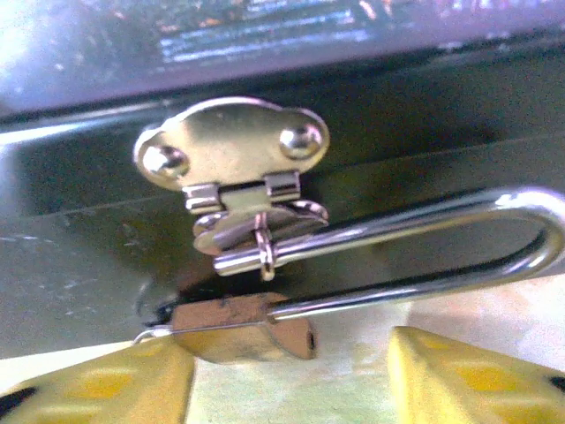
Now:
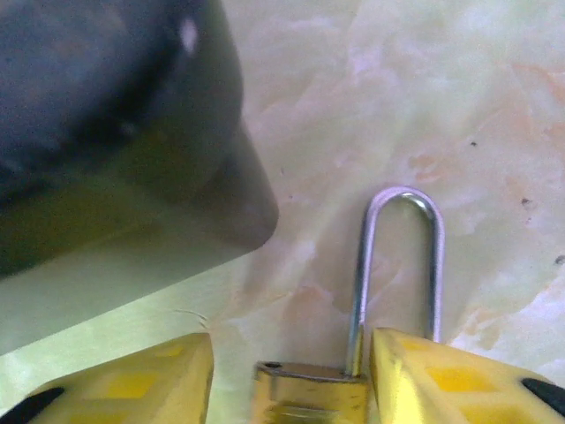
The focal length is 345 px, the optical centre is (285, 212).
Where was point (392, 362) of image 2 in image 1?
on the gripper
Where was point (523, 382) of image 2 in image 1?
on the gripper
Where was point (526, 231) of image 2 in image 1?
out of view
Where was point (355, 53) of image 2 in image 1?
out of view
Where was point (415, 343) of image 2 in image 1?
on the gripper
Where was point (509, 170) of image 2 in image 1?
out of view
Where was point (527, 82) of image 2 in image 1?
out of view
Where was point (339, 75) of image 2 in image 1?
out of view
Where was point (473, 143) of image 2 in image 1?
out of view
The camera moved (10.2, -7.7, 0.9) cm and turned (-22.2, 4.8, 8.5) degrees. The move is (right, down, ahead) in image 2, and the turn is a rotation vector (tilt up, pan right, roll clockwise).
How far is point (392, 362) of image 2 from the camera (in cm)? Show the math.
Match in image 1: it moves with the camera, so can't triangulate
Estimated depth ≈ 7.5 cm
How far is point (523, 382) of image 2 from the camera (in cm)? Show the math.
Match in image 1: it moves with the camera, so can't triangulate
Estimated depth ≈ 6.2 cm
